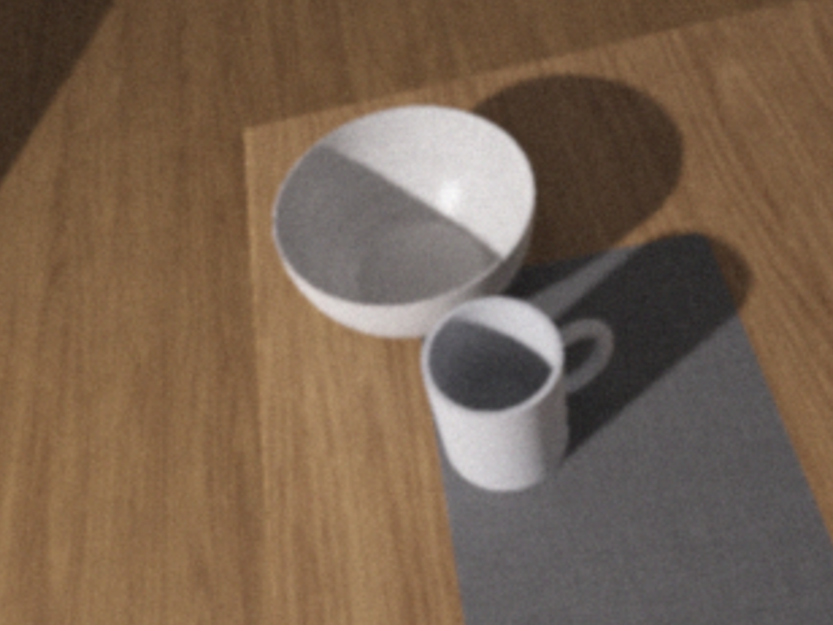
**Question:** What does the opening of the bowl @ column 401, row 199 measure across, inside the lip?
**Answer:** Around 165 mm.

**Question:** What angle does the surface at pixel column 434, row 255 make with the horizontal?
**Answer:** Around 0°.

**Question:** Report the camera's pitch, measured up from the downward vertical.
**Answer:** Around 36°.

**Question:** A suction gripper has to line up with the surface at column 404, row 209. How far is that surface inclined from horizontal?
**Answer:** Around 43°.

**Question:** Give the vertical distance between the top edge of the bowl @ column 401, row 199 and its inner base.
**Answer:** Around 77 mm.

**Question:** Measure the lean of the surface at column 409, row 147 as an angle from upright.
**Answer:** Around 17°.

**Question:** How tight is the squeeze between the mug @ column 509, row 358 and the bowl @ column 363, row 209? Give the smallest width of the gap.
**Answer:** Around 18 mm.

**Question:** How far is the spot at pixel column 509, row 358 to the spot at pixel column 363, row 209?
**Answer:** Around 175 mm.

